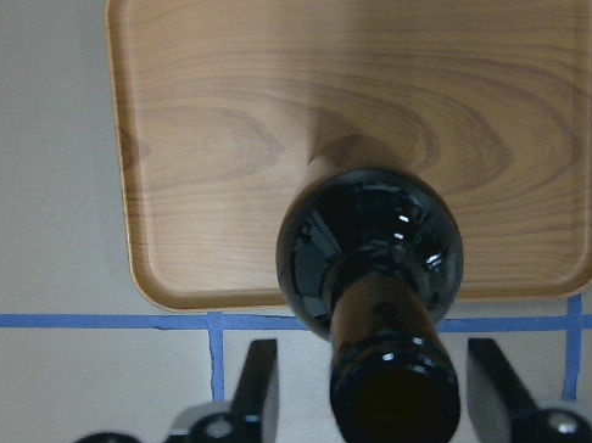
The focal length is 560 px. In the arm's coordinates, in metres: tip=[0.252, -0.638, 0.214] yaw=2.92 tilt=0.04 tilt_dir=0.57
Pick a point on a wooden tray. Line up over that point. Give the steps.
Wooden tray: at (301, 80)
Where the gripper would land: (370, 369)
Error right in the image ≈ -0.035 m
Error up in the image ≈ 0.085 m
Image right, in the arm's axes = (cos(yaw), sin(yaw)) = (cos(2.92), sin(2.92)) = (-0.976, 0.220)
Image up, in the arm's axes = (-sin(yaw), cos(yaw)) = (-0.220, -0.976)
Move = error right × image right + error up × image up = -0.035 × (-0.976, 0.220) + 0.085 × (-0.220, -0.976) = (0.015, -0.091) m
New position = tip + move = (0.252, -0.638) + (0.015, -0.091) = (0.267, -0.729) m
Distance to move = √(0.015² + (-0.091)²) = 0.092 m
Lined up to begin with (within 0.02 m)? 0.092 ≥ 0.02, so no
